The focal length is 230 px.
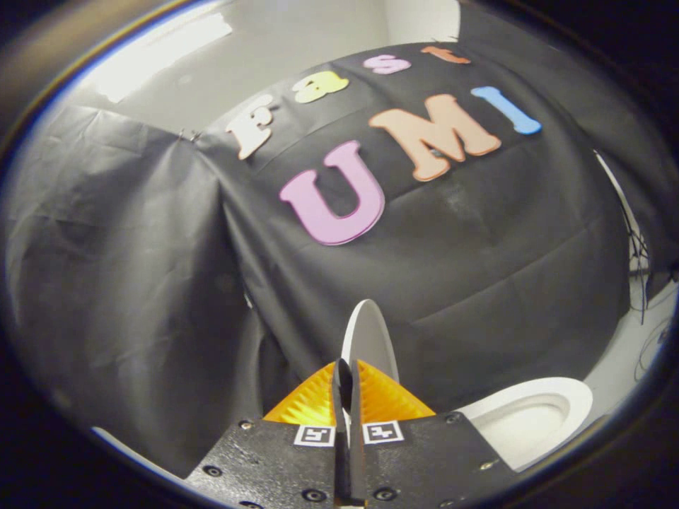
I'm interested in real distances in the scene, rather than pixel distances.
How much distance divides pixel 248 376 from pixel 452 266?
564 millimetres

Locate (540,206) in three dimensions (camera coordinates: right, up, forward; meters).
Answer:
(0.526, 0.151, 0.406)

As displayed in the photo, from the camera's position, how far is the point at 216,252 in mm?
593

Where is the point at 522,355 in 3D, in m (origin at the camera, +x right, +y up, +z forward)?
(0.477, -0.305, 0.388)

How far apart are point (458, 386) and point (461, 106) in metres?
0.97

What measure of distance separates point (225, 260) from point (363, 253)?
39.7 cm

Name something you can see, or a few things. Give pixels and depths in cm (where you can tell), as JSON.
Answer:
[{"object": "toilet bowl", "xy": [532, 417]}, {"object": "black cloth wall", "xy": [500, 254], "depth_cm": 44.9}, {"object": "toilet lid", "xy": [370, 336]}]

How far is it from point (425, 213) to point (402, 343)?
382 millimetres

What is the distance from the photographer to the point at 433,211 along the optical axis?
52.2cm

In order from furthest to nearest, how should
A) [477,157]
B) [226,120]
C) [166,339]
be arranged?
1. [226,120]
2. [477,157]
3. [166,339]

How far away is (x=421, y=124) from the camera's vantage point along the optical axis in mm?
546

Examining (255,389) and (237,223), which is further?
(237,223)

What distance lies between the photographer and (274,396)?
42.8 cm

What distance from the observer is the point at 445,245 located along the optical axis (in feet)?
1.66

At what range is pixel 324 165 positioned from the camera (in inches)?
25.72

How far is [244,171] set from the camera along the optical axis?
2.590 ft

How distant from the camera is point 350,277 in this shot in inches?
22.90
